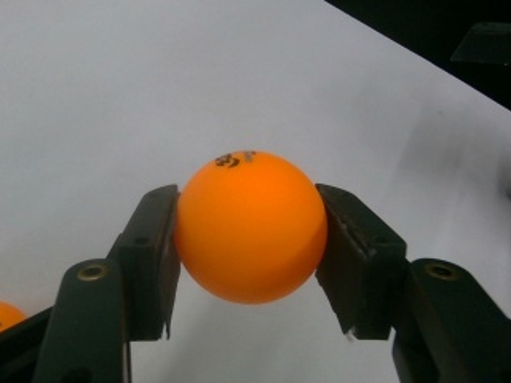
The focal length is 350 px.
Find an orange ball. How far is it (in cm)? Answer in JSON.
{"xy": [251, 227], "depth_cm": 6.7}
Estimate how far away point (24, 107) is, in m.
0.217
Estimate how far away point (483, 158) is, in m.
0.307
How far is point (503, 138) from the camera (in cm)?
33.3
